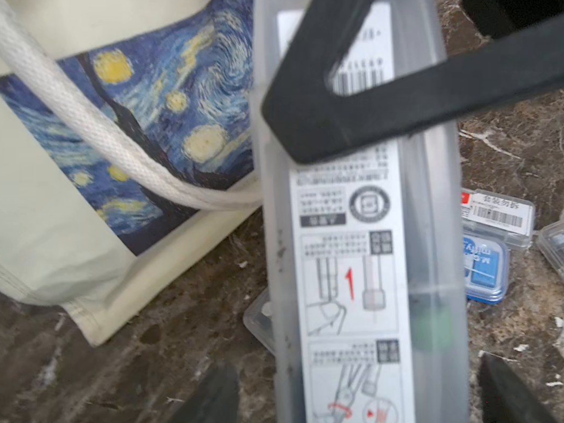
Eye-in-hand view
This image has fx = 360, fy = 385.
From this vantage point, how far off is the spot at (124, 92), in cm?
21 centimeters
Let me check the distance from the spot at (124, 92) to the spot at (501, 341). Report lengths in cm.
29 centimeters
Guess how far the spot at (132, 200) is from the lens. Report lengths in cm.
26 centimeters
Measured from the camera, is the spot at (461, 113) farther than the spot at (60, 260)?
No
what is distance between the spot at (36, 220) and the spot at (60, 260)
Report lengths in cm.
4 centimeters
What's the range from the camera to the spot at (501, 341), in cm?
24 centimeters
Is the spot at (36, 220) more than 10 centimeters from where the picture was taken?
Yes
